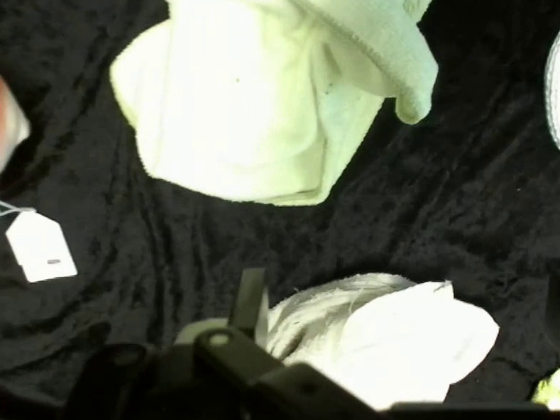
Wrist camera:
Taking the spot at [209, 137] as the reference, the spot at [21, 208] is farther away by 0.050 m.
distance from the spot at [195, 193] to the pale green towel at [252, 93] is roughly 0.092 m
Looking through the camera, the spot at [195, 193] is about 0.358 m away.
